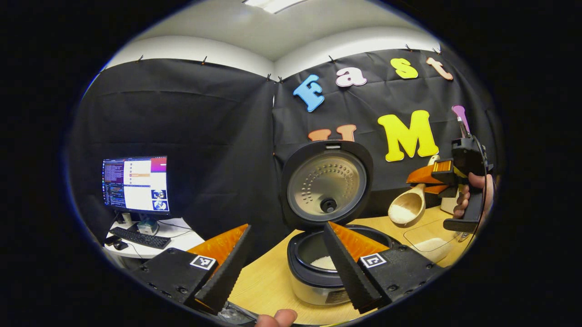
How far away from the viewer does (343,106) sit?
2.522 ft

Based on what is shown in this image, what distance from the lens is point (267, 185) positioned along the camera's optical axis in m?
0.949

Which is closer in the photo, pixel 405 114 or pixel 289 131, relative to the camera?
pixel 405 114

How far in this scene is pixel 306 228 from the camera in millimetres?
325

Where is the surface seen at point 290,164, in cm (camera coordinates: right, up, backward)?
(0.1, 0.1, -27.5)

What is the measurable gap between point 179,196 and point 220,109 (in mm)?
637

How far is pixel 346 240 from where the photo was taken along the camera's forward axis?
0.330 ft

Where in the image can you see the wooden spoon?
(407, 205)

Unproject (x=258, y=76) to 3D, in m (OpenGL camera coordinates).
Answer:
(-0.254, 0.817, -0.950)

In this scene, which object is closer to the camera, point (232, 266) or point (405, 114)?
point (232, 266)

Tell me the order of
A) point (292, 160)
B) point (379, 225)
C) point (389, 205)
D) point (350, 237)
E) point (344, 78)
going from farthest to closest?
point (344, 78) → point (389, 205) → point (379, 225) → point (292, 160) → point (350, 237)

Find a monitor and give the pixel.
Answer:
(135, 184)

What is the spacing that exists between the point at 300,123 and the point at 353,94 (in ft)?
1.373

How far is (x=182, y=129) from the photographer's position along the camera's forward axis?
0.612 metres

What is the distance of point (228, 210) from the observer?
0.779m

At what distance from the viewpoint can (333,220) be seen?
1.051 feet

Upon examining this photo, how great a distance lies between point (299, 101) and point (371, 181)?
34.40 inches

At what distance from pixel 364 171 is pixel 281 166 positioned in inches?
28.95

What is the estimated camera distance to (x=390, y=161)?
60.5 centimetres

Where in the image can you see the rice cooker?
[319, 277]
